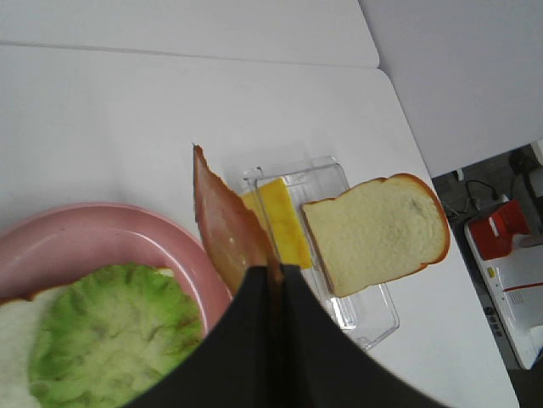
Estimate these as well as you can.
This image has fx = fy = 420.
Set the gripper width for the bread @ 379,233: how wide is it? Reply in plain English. The bread @ 379,233 is approximately 13.4 cm in width.
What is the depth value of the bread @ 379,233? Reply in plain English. The estimated depth of the bread @ 379,233 from the camera is 42.5 cm.
